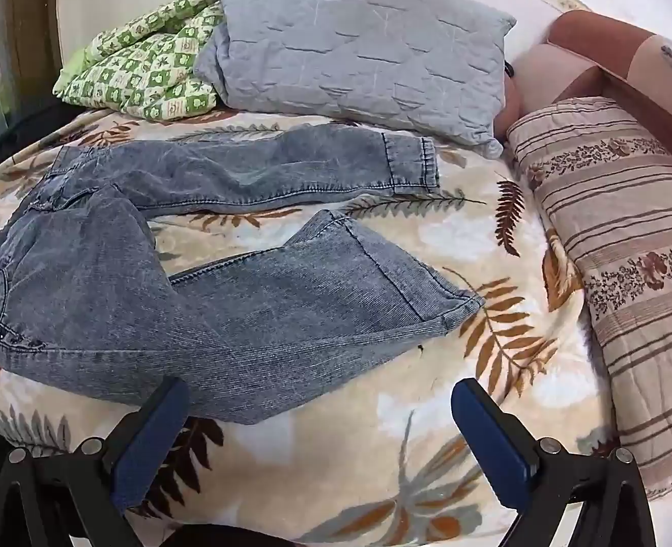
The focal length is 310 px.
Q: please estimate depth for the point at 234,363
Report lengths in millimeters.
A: That's 182 millimeters.
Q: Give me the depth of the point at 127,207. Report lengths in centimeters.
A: Roughly 24 centimeters.
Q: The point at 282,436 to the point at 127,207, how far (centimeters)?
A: Estimated: 24 centimeters.
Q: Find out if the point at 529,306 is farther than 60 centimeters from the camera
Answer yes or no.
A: No
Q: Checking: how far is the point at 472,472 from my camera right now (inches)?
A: About 7 inches from the camera.
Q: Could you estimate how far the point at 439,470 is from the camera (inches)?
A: Roughly 7 inches from the viewpoint.
